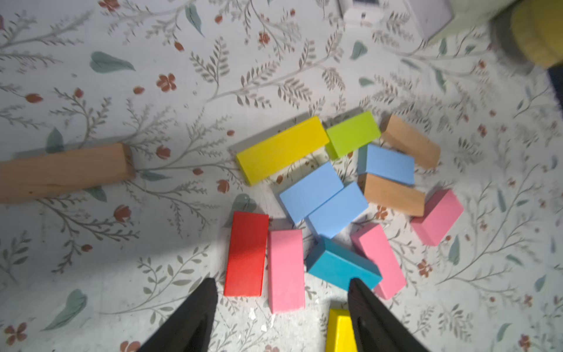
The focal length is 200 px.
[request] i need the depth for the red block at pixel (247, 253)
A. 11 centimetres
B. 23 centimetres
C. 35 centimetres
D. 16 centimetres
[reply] D.
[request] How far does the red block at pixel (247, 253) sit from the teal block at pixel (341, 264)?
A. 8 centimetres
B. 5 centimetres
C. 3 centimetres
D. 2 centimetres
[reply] A.
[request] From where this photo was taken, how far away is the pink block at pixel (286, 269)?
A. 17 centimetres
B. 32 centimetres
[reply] A.
